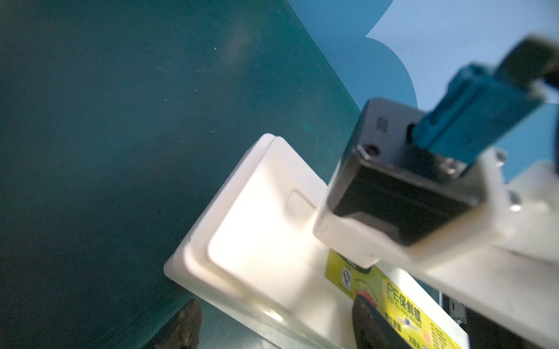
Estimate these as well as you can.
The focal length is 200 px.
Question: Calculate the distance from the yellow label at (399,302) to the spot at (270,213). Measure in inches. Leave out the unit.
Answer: 3.9

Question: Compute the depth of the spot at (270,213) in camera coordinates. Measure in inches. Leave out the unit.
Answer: 3.7

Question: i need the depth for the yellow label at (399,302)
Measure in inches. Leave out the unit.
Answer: 4.7

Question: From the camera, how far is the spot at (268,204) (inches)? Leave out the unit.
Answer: 3.8

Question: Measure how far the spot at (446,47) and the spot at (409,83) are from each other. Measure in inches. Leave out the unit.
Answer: 2.6

